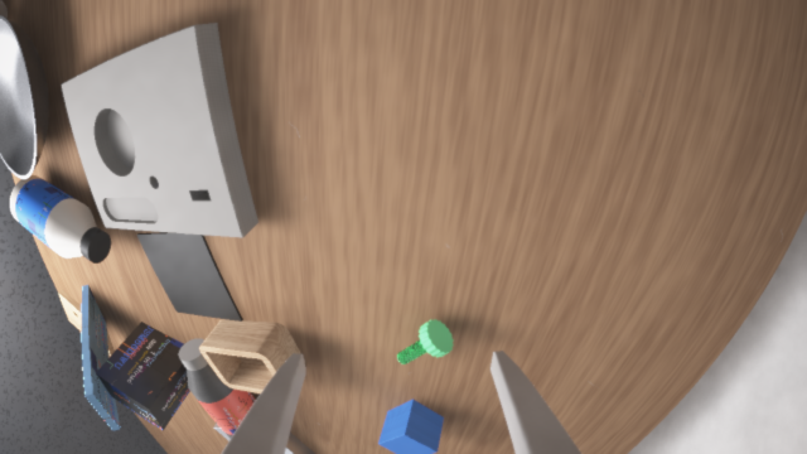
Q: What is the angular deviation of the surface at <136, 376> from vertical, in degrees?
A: 0°
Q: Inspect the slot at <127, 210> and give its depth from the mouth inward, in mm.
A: 4 millimetres
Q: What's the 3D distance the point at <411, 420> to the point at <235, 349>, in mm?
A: 149 millimetres
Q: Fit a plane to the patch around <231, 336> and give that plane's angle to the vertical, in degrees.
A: 0°
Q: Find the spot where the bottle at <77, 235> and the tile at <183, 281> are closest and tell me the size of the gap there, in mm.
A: 32 millimetres
